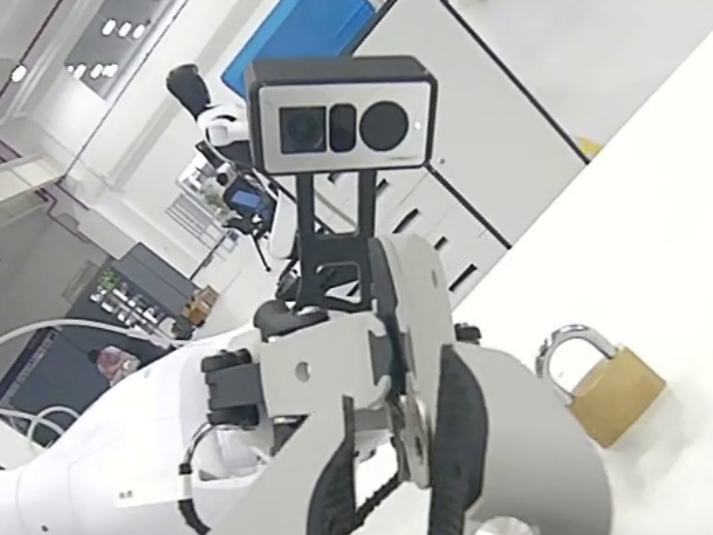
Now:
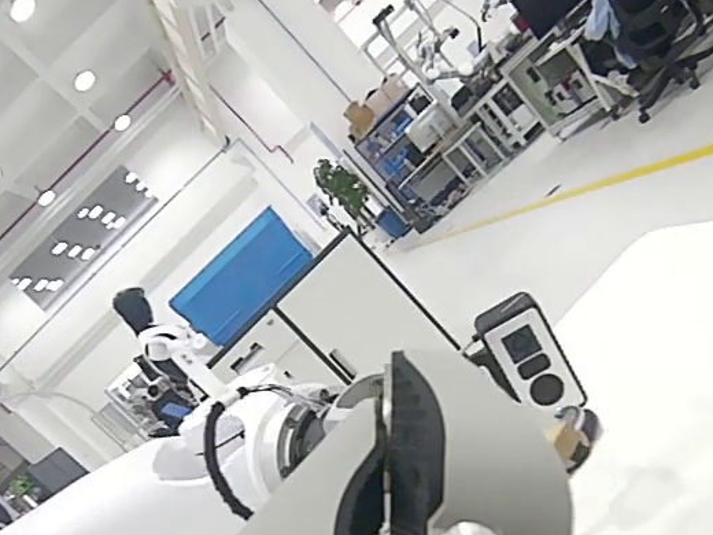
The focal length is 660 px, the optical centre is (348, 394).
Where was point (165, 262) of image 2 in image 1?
[220, 34]
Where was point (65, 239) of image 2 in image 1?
[113, 16]
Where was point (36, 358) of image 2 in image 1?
[104, 151]
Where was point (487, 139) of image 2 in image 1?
out of view
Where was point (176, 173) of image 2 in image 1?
out of view
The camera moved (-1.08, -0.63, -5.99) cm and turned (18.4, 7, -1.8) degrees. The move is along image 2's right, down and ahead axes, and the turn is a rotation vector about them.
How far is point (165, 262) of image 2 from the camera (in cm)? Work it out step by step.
Match in image 1: (220, 34)
Lens distortion: small
Corrected for the turn = (220, 34) rotated by (-18.4, -7, 1.8) degrees = (160, 265)
Disparity in x = 160 − 165 = -5 px, too small to triangulate
Depth ≈ 660.9 cm
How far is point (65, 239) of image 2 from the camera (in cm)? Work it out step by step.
Match in image 1: (113, 16)
Lens distortion: too large to triangulate
Depth ≈ 651.3 cm
